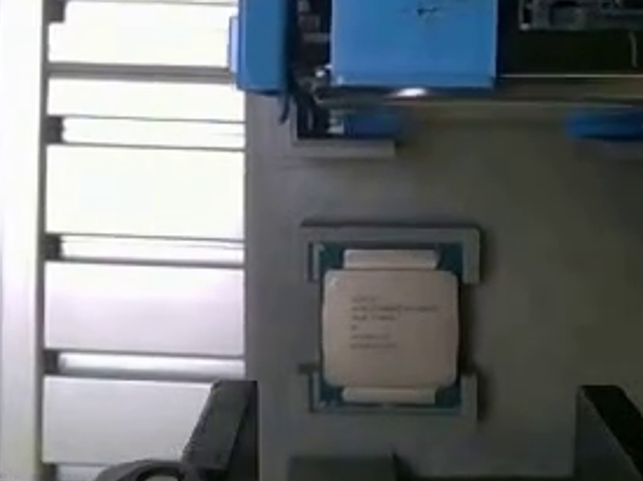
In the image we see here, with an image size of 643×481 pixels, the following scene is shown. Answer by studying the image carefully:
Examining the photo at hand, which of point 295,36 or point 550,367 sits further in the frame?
point 550,367

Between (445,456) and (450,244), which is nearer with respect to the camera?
(450,244)

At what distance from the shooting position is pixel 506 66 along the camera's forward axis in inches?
5.72

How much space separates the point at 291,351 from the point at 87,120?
0.337 feet

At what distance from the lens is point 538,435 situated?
307mm

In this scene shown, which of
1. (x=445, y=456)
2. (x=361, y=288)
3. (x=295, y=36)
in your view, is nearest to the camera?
(x=295, y=36)

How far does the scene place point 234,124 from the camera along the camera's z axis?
30.4 cm

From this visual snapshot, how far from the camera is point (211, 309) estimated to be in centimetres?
31.2

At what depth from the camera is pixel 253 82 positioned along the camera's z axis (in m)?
0.140

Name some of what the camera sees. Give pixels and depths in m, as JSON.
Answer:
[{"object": "grey holder", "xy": [578, 281], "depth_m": 0.298}]

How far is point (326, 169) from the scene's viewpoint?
297 millimetres

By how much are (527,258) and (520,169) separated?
0.029 metres

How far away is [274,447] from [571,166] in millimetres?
133

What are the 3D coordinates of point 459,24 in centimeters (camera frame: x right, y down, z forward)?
(2.1, -3.4, 14.0)

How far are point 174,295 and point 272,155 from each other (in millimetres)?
59

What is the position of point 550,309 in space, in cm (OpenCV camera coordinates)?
(7.4, 2.2, 30.0)

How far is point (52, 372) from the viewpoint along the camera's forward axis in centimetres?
32.1

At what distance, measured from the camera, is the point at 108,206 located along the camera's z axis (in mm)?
310
